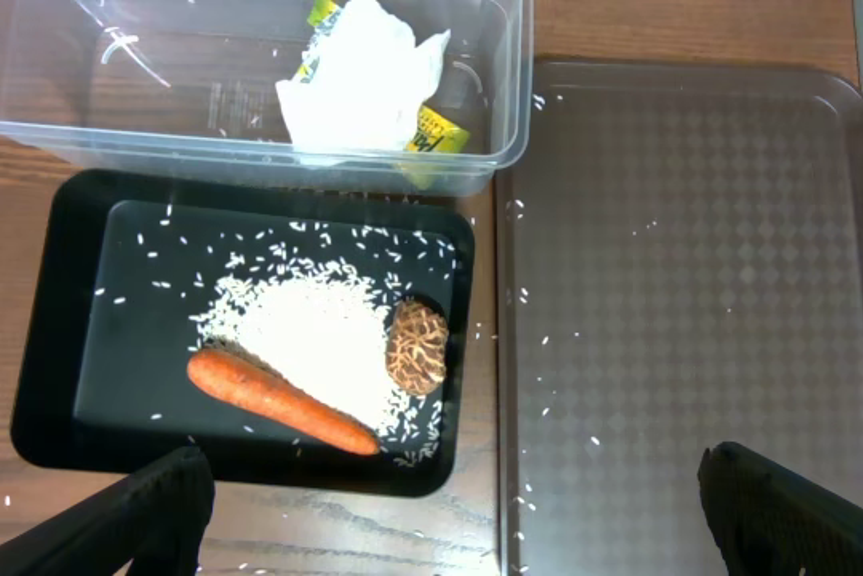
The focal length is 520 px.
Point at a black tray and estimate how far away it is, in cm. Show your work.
Location: (104, 378)
Opposite edges: (33, 314), (462, 359)
Span in pixels = √((462 - 33)² + (359 - 314)²) = 431 px
Physical span ≈ 27.8 cm
Depth = focal length × physical span / span in pixels = 520 × 27.8 / 431 = 33.5 cm
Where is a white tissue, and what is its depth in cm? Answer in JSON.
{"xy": [352, 109], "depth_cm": 33.9}
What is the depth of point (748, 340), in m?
0.385
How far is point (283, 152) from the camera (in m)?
0.285
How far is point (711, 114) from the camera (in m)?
0.404
